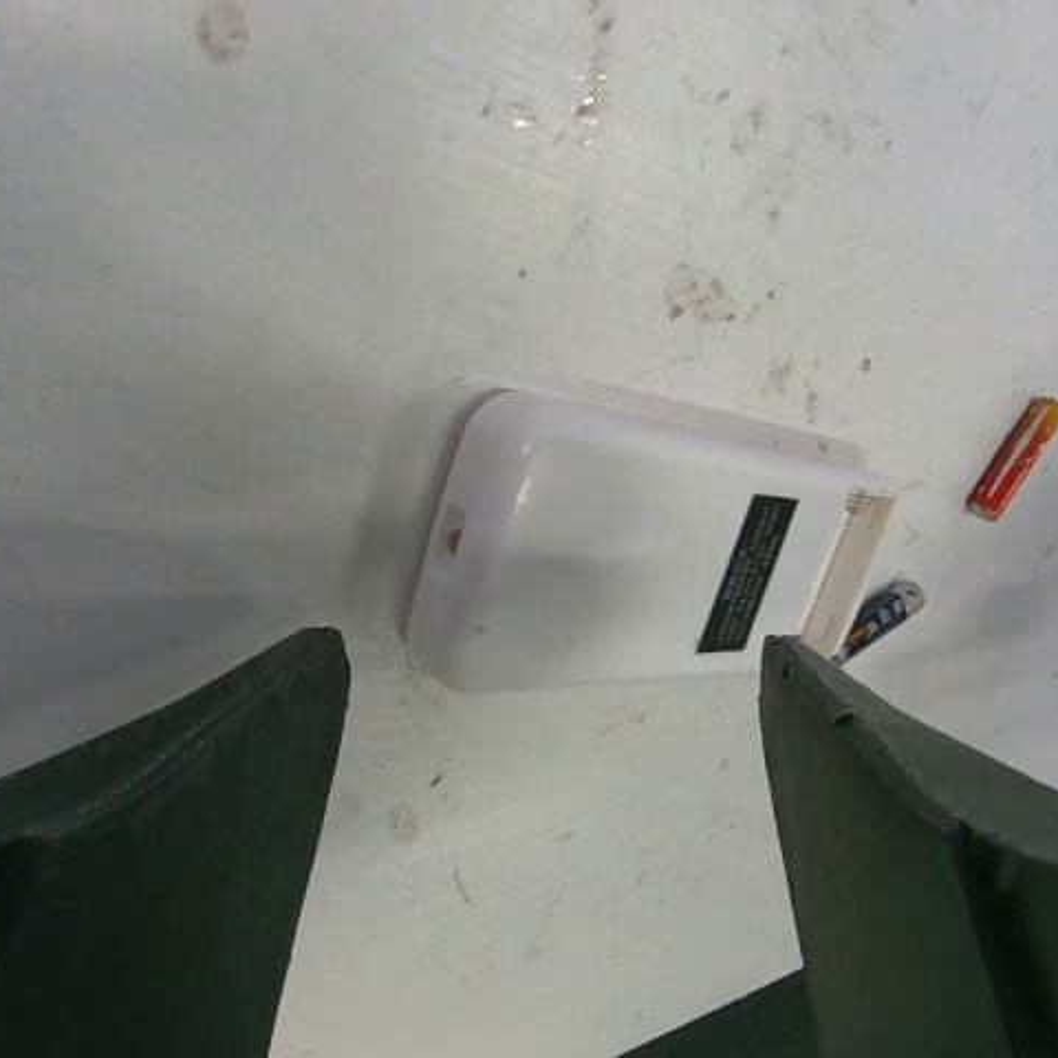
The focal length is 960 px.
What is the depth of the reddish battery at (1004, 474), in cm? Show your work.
Actual size ≈ 4.4 cm
Edge pixels: (979, 515), (1052, 400)
Size in pixels = √((1052 − 979)² + (515 − 400)²) = 136 px
Distance = focal length × actual size ÷ size in pixels = 960 × 4.4 ÷ 136 = 31.1 cm
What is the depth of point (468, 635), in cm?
16.4
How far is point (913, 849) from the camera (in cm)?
7.8
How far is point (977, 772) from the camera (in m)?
0.091
